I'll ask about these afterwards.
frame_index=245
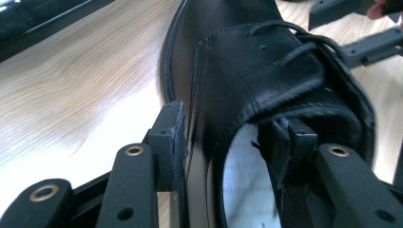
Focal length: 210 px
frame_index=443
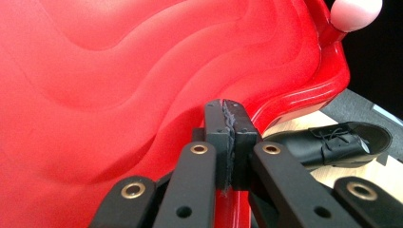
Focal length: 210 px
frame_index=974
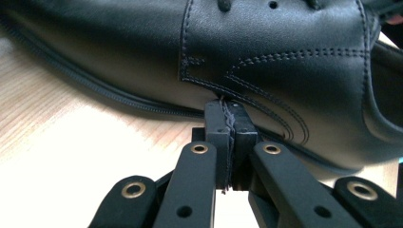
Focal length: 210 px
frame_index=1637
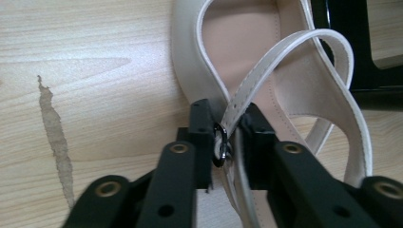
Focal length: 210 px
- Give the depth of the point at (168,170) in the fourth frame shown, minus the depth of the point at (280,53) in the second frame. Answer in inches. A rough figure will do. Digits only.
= -4
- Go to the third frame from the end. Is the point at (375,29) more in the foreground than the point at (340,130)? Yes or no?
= no
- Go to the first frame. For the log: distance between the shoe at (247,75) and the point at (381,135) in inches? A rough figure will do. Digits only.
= 10
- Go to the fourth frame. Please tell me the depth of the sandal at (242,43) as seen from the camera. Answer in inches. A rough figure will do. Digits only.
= 6
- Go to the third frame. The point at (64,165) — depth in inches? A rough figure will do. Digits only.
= 4
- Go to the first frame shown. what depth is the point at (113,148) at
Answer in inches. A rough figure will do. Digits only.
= 6
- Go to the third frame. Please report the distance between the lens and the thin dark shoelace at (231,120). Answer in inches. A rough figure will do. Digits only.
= 4
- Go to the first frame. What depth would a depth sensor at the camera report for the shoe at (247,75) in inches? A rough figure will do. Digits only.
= 3
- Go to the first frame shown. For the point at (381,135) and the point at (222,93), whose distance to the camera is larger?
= point at (381,135)
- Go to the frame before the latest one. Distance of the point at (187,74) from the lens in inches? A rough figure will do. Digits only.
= 4
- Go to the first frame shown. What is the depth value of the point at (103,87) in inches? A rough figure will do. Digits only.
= 6
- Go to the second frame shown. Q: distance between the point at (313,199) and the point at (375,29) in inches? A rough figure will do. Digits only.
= 52
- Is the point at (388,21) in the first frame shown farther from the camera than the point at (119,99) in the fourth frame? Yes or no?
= yes
